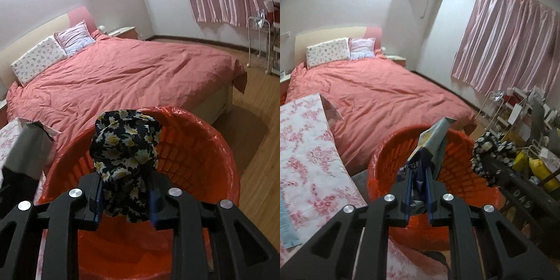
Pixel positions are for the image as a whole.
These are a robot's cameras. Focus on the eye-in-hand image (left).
the dark floral cloth @ (125, 140)_width: 0.03m
range the dark floral cloth @ (125, 140) to the wrapper @ (30, 151): 0.10m
more remote of the dark floral cloth @ (125, 140) and the wrapper @ (30, 151): the wrapper
